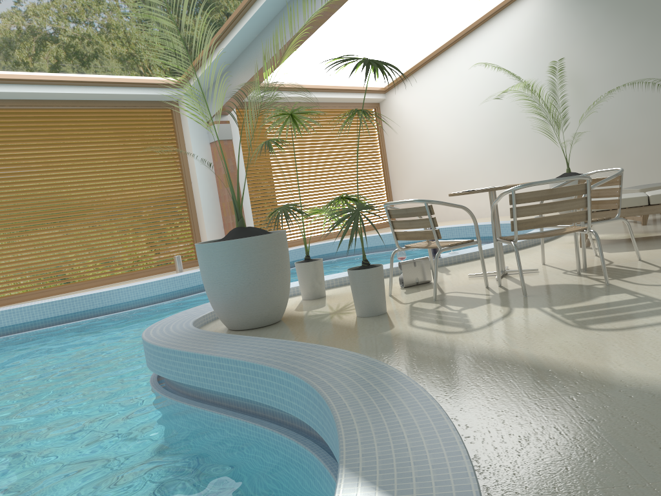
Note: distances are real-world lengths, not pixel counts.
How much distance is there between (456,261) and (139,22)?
1701 centimetres

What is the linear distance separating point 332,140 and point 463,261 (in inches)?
309

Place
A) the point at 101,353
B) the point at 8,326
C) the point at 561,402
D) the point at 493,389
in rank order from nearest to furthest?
1. the point at 561,402
2. the point at 493,389
3. the point at 101,353
4. the point at 8,326

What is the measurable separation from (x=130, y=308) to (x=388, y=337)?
563cm

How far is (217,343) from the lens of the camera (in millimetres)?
3327

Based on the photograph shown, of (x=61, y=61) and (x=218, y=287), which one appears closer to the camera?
(x=218, y=287)

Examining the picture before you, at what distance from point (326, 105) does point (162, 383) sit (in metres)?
9.74

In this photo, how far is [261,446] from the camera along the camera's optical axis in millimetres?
2610

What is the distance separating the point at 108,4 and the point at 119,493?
63.2 ft

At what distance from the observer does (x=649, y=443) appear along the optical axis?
1596mm

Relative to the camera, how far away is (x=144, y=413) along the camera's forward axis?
334cm

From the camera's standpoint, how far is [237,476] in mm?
2347

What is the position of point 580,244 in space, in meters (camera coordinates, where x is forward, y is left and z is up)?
(5.62, -2.46, 0.03)

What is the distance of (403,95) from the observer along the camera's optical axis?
43.5ft

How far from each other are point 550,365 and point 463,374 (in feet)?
1.15

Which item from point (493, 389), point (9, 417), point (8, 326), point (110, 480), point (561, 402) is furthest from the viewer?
point (8, 326)

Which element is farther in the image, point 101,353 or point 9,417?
point 101,353

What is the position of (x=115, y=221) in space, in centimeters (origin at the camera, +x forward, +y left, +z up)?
(974, 366, 44)

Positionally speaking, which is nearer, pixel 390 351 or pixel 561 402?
pixel 561 402

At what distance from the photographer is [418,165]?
13.3 m

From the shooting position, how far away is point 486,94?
1169 cm

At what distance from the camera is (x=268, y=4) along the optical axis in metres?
8.19

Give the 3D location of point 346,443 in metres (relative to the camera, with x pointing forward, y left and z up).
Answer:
(1.70, -0.05, -0.58)
